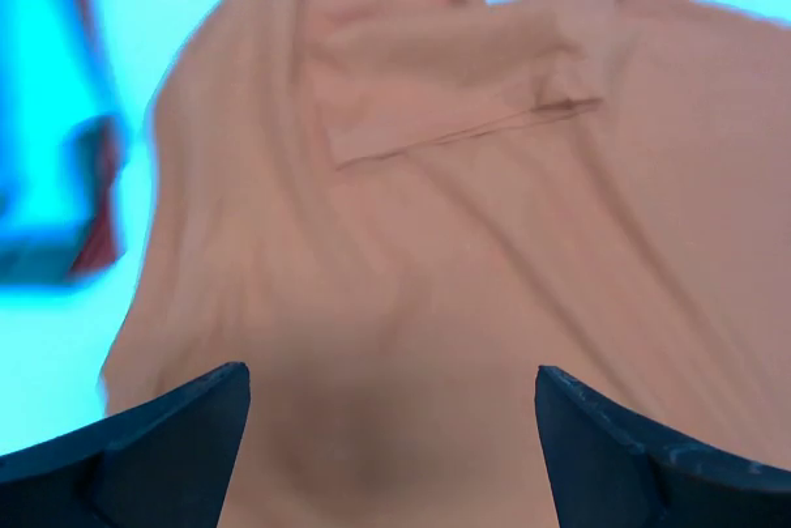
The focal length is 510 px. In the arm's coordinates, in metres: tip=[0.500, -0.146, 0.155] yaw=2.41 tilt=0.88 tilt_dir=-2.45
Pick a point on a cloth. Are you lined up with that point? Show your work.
Cloth: pixel (424, 201)
Spot straight below the gripper: (359, 344)
Error right in the image: about 0.036 m
Error up in the image: about 0.079 m
Image right, in the arm's axes = (cos(yaw), sin(yaw)) = (cos(2.41), sin(2.41)) = (-0.744, 0.668)
Image up, in the arm's axes = (-sin(yaw), cos(yaw)) = (-0.668, -0.744)
Move = error right * image right + error up * image up = 0.036 * (-0.744, 0.668) + 0.079 * (-0.668, -0.744) = (-0.080, -0.035) m
New position = tip + move = (0.500, -0.146) + (-0.080, -0.035) = (0.420, -0.181) m
Length of the move = sqrt((-0.080)^2 + (-0.035)^2) = 0.087 m
Lined up (within 0.02 m)? 0.087 >= 0.02, so no
